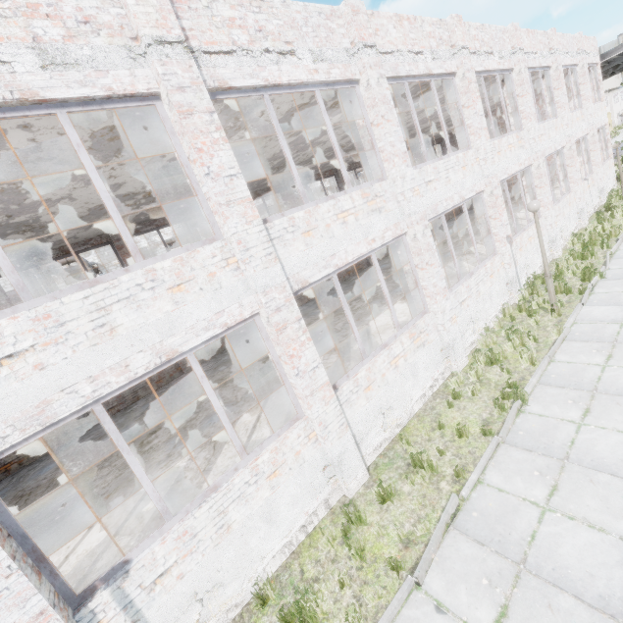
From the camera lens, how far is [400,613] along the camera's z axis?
4.17 meters

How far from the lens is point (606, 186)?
63.1 feet

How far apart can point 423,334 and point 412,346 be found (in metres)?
0.54

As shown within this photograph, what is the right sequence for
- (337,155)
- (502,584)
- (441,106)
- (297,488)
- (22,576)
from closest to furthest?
(22,576) < (502,584) < (297,488) < (337,155) < (441,106)

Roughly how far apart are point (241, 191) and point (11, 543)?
205 inches

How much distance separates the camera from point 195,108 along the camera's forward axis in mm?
4592

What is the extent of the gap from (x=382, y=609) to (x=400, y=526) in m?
1.20

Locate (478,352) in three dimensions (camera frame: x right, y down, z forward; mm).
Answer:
(4513, 1118, 8496)

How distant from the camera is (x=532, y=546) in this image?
430 cm

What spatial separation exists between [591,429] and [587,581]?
2.70 meters

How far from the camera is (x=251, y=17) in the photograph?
538cm

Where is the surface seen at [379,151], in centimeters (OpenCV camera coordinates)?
(159, -375, 737)

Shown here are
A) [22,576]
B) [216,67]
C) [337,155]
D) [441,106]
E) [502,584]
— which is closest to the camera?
[22,576]

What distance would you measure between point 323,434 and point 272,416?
7.72 ft

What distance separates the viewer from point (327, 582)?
489 cm

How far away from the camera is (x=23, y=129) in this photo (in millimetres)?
4604

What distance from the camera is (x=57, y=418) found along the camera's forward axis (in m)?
3.75

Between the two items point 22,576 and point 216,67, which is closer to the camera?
point 22,576

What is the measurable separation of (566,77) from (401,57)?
20.8 meters

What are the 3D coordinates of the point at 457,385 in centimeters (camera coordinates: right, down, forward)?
(374, 189, 804)

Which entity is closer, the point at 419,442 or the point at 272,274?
the point at 272,274

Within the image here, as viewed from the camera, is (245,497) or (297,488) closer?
(245,497)

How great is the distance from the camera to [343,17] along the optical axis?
6.60 metres
